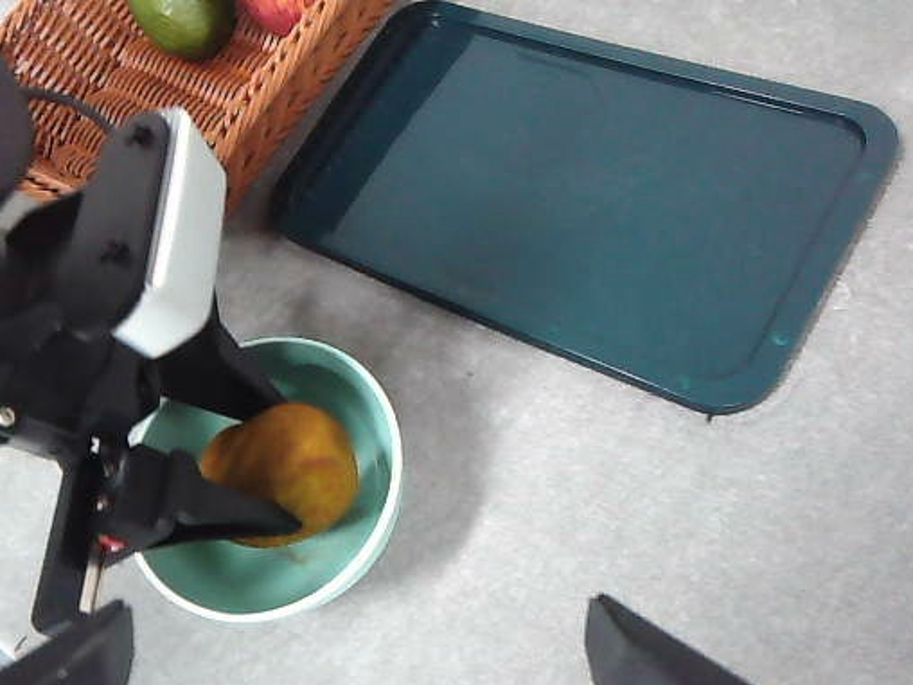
- fingers to the plate located at (590, 189) forward along the approach axis: 30.3 cm.
- Camera frame vertical offset sign from the tool axis for the plate located at (590, 189): Up.
- side shift to align with the plate located at (590, 189): Right 11.1 cm.
